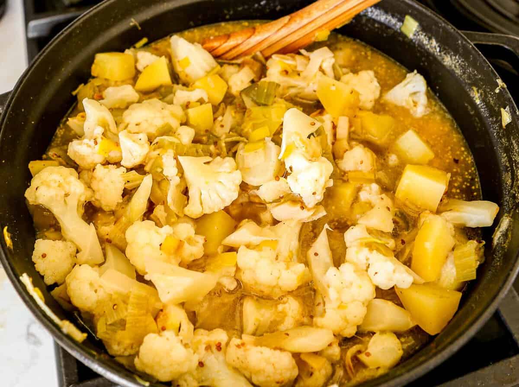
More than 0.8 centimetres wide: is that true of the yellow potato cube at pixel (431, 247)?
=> yes
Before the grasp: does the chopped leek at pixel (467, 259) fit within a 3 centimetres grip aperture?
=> yes
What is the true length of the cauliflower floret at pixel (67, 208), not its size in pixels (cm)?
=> 5.9
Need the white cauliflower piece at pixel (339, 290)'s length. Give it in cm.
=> 5.6
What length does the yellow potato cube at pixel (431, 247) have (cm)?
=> 3.6
